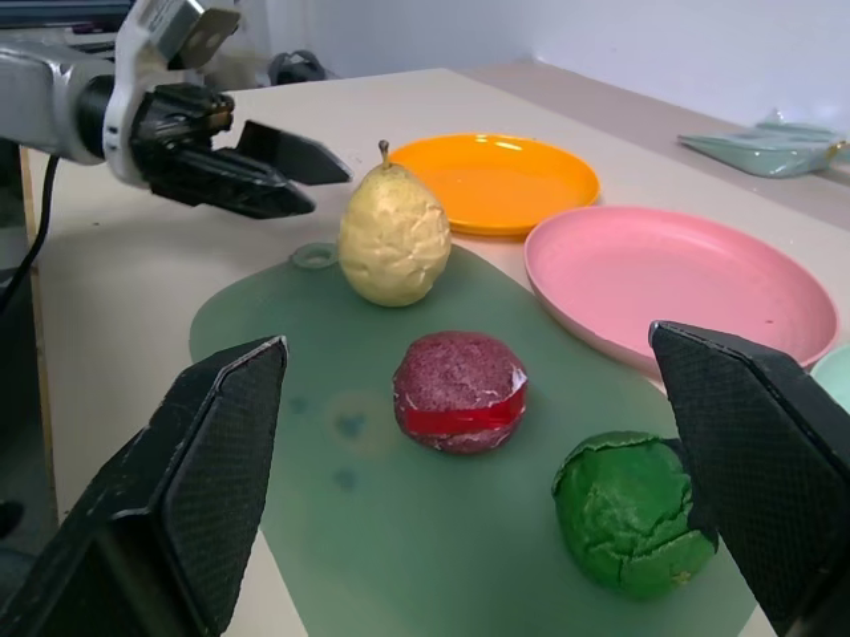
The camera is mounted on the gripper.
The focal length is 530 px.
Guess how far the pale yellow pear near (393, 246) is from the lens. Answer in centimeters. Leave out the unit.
30

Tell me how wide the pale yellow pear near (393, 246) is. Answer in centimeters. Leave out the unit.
7

